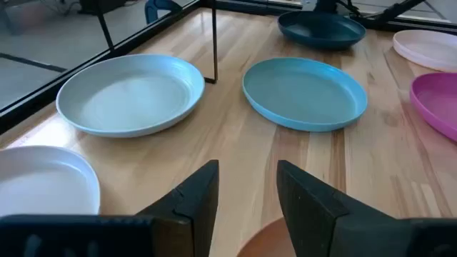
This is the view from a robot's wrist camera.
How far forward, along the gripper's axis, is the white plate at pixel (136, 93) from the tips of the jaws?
25.7 cm.

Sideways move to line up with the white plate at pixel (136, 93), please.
15.6 cm to the left.

